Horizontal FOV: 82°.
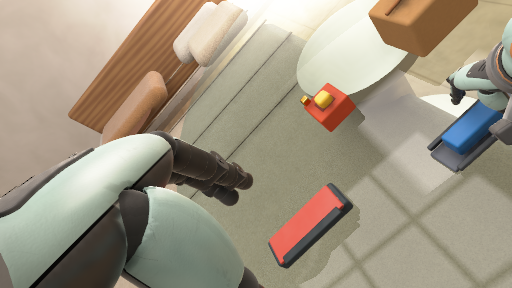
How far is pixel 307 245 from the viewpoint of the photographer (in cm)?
52.9

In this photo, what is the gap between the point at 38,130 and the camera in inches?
110.62

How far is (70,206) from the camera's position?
61 millimetres

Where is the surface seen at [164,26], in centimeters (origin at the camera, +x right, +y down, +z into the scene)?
(-72.0, -92.5, 233.6)

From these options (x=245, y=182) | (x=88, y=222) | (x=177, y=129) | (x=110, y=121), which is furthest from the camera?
(x=110, y=121)

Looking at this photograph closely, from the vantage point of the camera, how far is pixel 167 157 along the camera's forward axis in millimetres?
103

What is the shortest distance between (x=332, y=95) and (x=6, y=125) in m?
3.17

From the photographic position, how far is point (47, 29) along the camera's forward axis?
95.73 inches

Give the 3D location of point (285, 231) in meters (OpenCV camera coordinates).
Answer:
(0.057, 0.169, 0.573)

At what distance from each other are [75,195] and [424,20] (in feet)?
2.08

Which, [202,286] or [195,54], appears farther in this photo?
[195,54]

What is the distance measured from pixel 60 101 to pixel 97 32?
0.74 meters

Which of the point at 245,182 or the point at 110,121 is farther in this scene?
the point at 110,121

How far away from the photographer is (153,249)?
71mm

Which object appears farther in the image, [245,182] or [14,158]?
[14,158]

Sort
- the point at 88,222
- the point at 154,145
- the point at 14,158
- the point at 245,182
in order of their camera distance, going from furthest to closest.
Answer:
the point at 14,158 > the point at 245,182 > the point at 154,145 > the point at 88,222

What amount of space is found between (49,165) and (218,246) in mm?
3613

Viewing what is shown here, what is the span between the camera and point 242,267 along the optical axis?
0.285 ft

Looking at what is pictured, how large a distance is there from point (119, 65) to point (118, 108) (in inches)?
14.82

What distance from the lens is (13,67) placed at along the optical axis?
97.73 inches

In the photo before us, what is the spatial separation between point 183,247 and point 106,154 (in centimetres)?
3.5

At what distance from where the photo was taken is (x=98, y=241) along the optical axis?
0.198ft

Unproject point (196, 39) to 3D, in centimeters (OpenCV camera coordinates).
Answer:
(-40.0, -70.3, 199.6)
